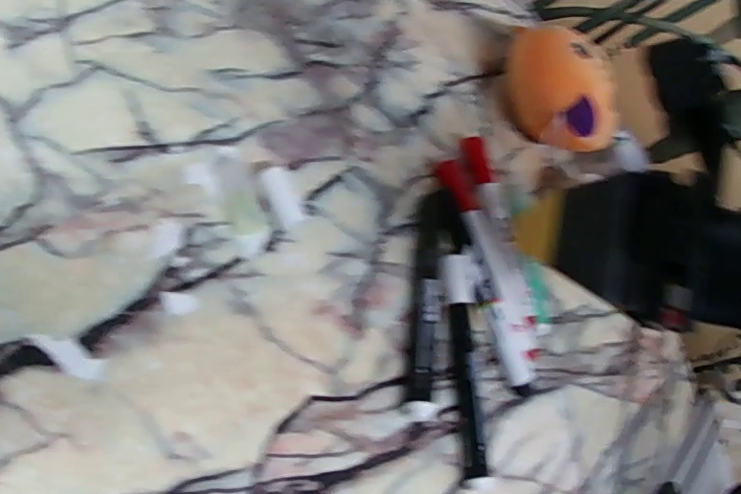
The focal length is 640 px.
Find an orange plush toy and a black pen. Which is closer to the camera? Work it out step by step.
Orange plush toy: at (558, 80), depth ≈ 48.0 cm
Black pen: at (456, 267), depth ≈ 38.9 cm
Comparison: 38.9 < 48.0
Closer: black pen
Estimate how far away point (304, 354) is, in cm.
31.0
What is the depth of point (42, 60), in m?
0.266
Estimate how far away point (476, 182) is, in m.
0.449
